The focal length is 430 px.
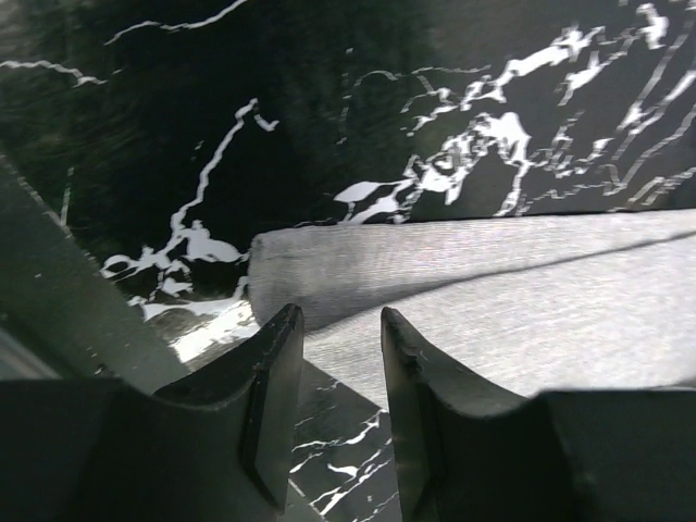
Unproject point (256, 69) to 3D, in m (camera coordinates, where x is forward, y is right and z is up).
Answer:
(0.119, -0.026, 0.055)

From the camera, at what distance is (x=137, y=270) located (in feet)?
0.429

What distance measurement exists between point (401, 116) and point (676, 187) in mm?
185

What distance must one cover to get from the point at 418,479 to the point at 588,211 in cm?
17.8

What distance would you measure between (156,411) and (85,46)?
10.0 cm

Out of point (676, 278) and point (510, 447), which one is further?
point (676, 278)

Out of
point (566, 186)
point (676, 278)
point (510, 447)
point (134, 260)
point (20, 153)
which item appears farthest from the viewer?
point (676, 278)

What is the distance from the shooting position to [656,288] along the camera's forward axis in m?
0.270

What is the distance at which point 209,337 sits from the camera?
0.152m

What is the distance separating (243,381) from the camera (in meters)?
0.082

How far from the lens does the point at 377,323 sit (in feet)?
0.587

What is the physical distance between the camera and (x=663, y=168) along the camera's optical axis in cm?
21.9

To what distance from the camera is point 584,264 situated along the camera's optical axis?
0.737 feet

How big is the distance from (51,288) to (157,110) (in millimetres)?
61

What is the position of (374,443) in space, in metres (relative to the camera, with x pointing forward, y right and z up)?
(0.222, 0.013, -0.093)

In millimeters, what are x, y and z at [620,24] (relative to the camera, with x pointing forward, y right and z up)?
(165, 107, 95)

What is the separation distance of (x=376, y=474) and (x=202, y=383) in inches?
7.39

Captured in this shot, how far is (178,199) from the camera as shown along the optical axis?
0.126 metres

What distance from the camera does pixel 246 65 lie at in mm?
118

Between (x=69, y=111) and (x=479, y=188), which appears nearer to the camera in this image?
(x=69, y=111)

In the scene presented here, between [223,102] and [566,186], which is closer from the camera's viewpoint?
[223,102]

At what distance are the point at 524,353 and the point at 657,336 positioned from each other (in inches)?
5.45

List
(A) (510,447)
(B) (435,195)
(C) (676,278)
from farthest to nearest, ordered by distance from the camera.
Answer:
(C) (676,278) > (B) (435,195) > (A) (510,447)
